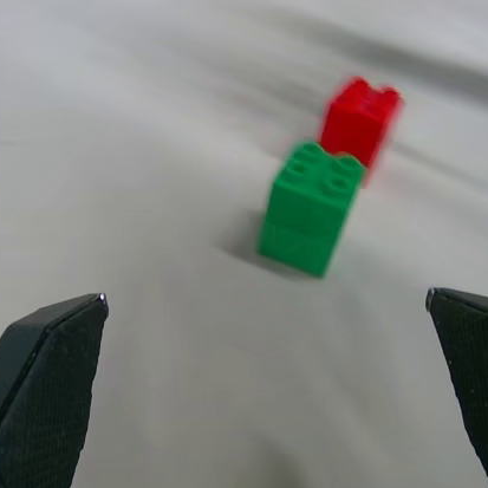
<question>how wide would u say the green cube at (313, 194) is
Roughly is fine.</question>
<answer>Around 3 cm, I'd say.</answer>
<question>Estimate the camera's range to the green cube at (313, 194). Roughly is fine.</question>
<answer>17 cm, roughly.</answer>
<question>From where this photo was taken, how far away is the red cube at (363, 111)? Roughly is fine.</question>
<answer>It's roughly 21 cm from the lens.</answer>
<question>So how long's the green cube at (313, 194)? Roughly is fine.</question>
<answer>5 cm end to end.</answer>
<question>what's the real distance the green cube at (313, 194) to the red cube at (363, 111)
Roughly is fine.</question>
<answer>Around 6 cm, point to point.</answer>
